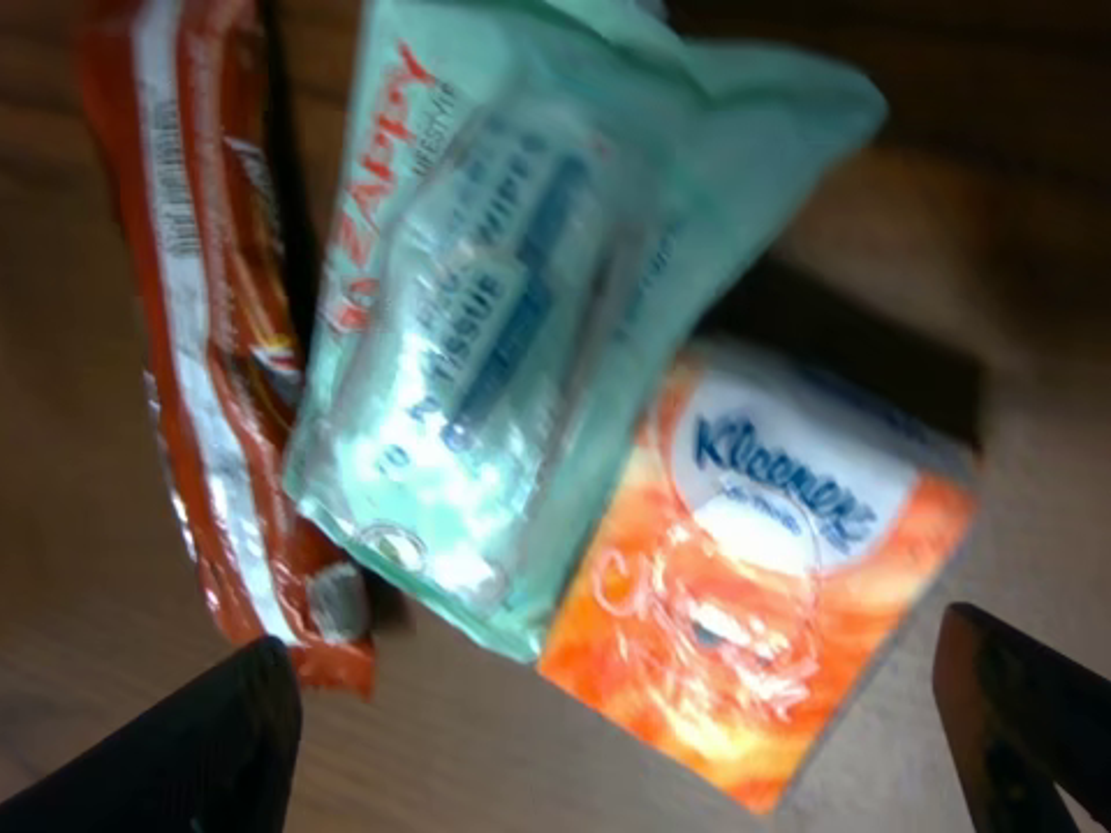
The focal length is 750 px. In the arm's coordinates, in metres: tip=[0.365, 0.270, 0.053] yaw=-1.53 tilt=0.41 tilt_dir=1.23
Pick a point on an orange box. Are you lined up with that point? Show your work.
Orange box: at (778, 531)
Where the gripper would land: (670, 573)
Gap right in the image ≈ 0.016 m
Gap up in the image ≈ 0.011 m
Image right, in the arm's axes = (cos(yaw), sin(yaw)) = (cos(-1.53), sin(-1.53)) = (0.041, -0.999)
Image up, in the arm's axes = (-sin(yaw), cos(yaw)) = (0.999, 0.041)
Move = gap right · image right + gap up · image up = 0.016 · (0.041, -0.999) + 0.011 · (0.999, 0.041) = (0.012, -0.016) m
Target = tip + move = (0.365, 0.270) + (0.012, -0.016) = (0.377, 0.254) m
Distance to move = √(0.012² + (-0.016)²) = 0.02000 m
Lined up (within 0.02 m)? 0.02000 ≥ 0.02, so no
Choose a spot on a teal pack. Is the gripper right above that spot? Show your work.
Teal pack: at (589, 153)
Where the gripper would land: (670, 573)
Gap right in the image ≈ -0.010 m
Gap up in the image ≈ 0.065 m
Image right, in the arm's axes = (cos(yaw), sin(yaw)) = (cos(-1.53), sin(-1.53)) = (0.041, -0.999)
Image up, in the arm's axes = (-sin(yaw), cos(yaw)) = (0.999, 0.041)
Move = gap right · image right + gap up · image up = -0.010 · (0.041, -0.999) + 0.065 · (0.999, 0.041) = (0.065, 0.013) m
Target = tip + move = (0.365, 0.270) + (0.065, 0.013) = (0.430, 0.283) m
Distance to move = √(0.065² + 0.013²) = 0.066 m
Lined up (within 0.02 m)? 0.066 ≥ 0.02, so no
